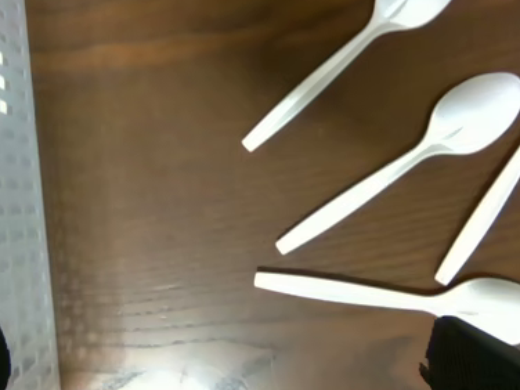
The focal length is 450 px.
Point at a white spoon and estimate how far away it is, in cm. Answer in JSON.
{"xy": [494, 303], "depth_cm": 24.9}
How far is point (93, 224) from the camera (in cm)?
27.3
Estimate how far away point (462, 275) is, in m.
0.254
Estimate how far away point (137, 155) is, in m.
0.272
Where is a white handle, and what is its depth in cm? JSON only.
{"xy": [321, 76], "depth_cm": 26.2}
